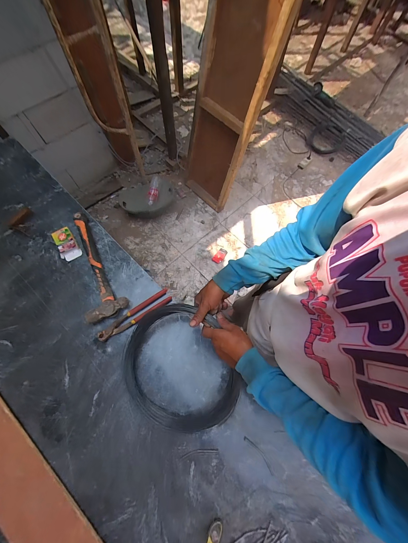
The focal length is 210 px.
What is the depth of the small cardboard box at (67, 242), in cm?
67.9
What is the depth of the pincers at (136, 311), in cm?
60.5
